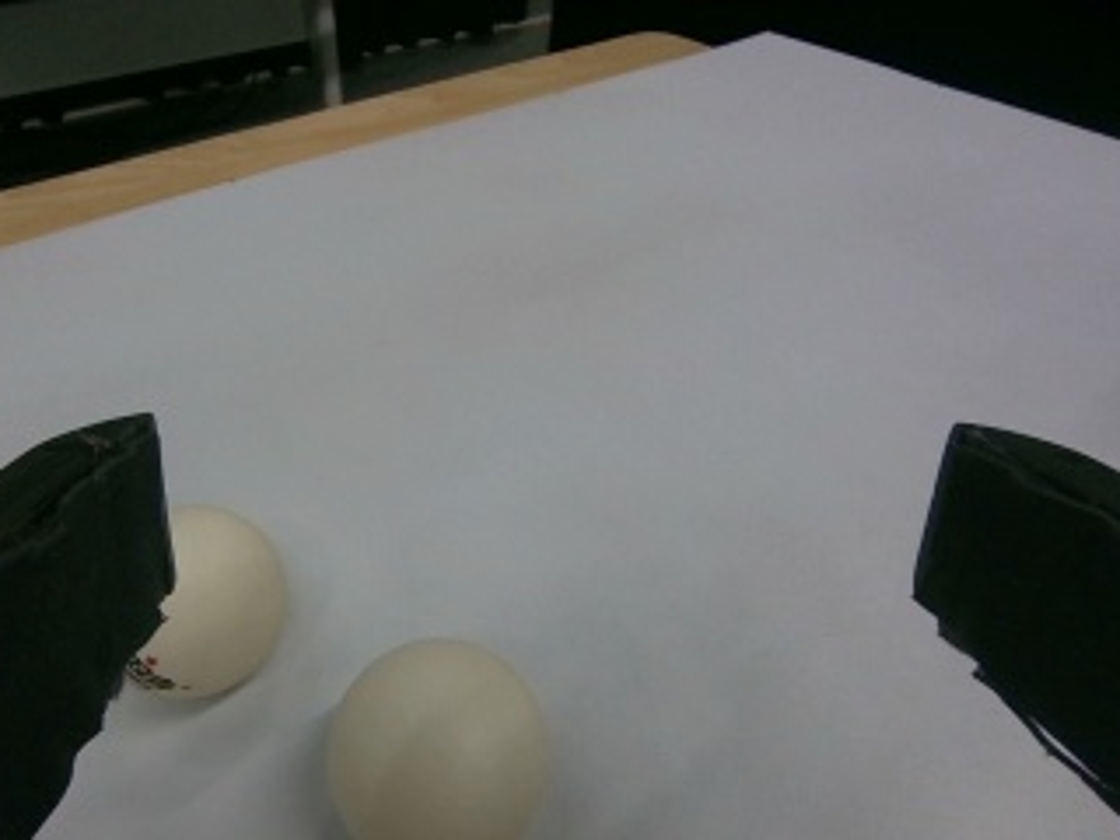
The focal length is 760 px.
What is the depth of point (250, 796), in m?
0.151
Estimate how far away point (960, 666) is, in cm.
17.7
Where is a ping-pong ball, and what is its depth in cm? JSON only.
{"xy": [211, 642], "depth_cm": 14.8}
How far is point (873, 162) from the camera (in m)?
0.379
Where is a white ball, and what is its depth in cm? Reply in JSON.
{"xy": [439, 743], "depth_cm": 12.3}
